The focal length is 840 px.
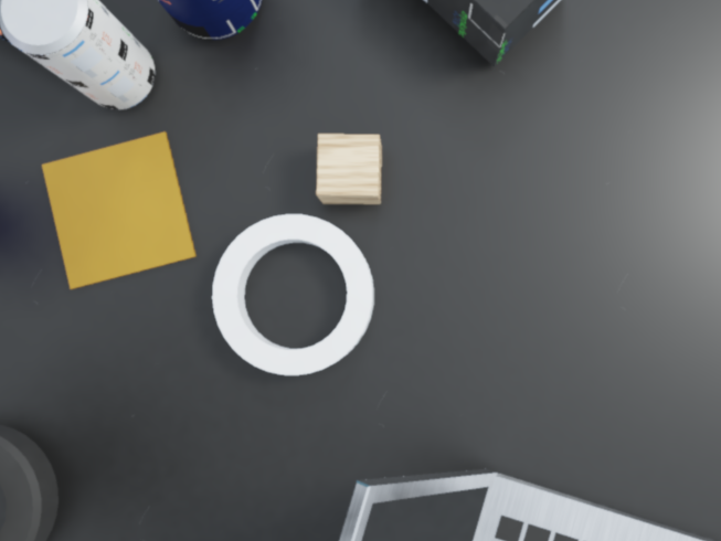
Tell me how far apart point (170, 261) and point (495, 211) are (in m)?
0.23

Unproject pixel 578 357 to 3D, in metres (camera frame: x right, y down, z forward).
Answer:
(0.151, 0.060, 0.585)

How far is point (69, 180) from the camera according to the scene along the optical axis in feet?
2.01

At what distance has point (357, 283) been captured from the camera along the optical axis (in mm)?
574

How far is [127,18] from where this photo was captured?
2.040 feet

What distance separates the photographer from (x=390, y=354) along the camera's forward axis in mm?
594

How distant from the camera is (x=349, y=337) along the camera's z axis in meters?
0.57

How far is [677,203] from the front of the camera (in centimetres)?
58.7

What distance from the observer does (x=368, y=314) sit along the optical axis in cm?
57.2

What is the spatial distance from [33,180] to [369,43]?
26.3cm

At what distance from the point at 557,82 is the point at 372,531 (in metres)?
0.35

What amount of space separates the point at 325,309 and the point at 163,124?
17.9 centimetres

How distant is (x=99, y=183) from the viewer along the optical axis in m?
0.61

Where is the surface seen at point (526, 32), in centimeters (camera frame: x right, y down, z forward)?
(11.7, -16.8, 59.4)

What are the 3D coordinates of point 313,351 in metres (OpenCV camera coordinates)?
(-0.032, 0.055, 0.573)

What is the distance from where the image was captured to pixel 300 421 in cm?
59.5

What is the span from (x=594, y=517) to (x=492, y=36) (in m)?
0.33
